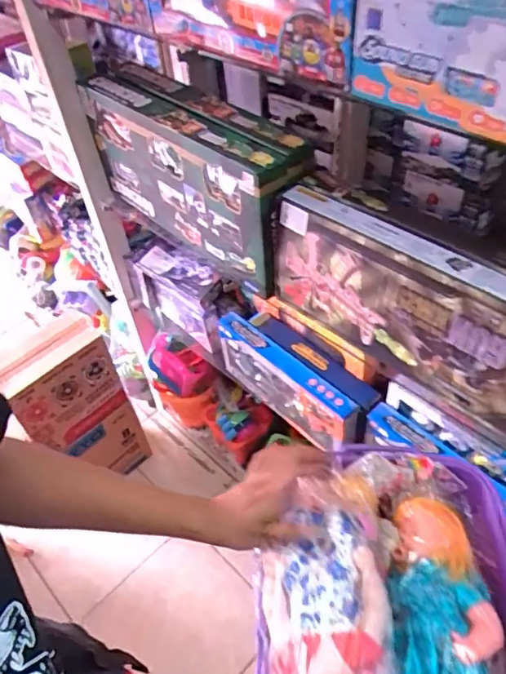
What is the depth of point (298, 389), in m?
1.063
